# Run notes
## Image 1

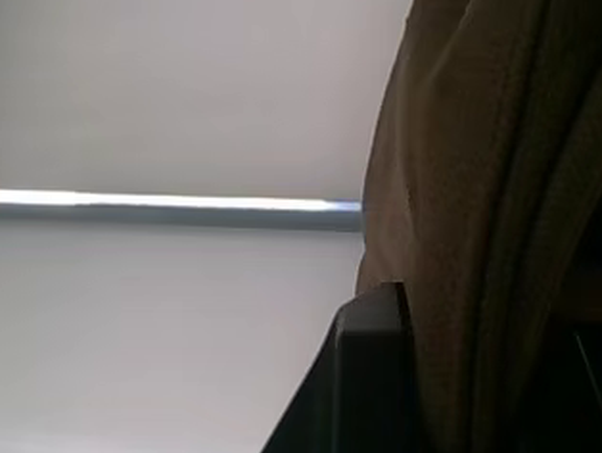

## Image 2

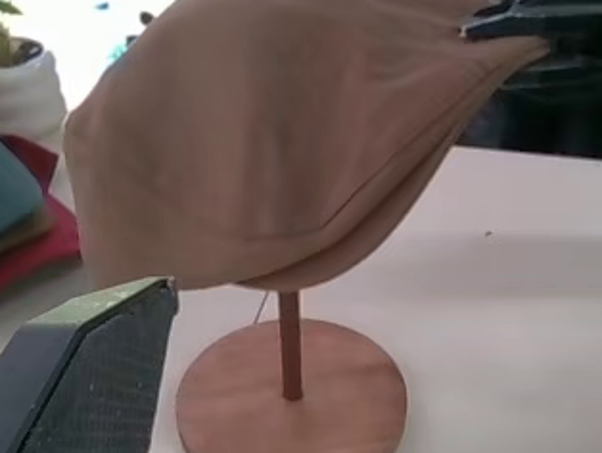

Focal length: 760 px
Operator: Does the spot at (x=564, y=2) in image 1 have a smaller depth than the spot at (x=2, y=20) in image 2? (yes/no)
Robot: Yes.
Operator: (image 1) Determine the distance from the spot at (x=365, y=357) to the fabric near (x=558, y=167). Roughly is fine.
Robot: Around 1 in.
